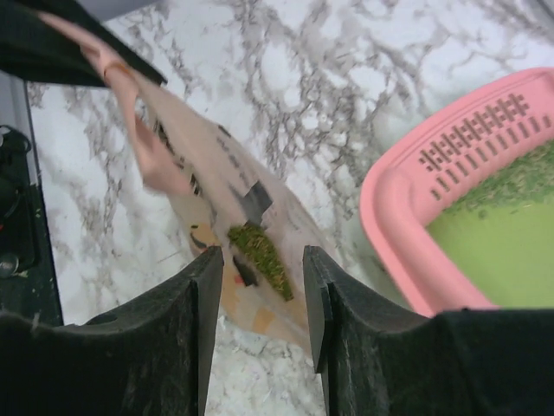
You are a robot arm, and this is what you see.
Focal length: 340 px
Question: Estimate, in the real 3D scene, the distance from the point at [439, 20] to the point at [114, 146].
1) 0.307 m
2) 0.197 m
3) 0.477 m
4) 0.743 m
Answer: 3

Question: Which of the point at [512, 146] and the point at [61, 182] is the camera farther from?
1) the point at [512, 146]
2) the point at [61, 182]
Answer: 2

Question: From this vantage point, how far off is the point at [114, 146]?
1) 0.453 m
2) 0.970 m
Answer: 1

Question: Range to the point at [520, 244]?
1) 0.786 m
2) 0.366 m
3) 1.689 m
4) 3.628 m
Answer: 2

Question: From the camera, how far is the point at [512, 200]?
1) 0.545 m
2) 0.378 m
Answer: 2

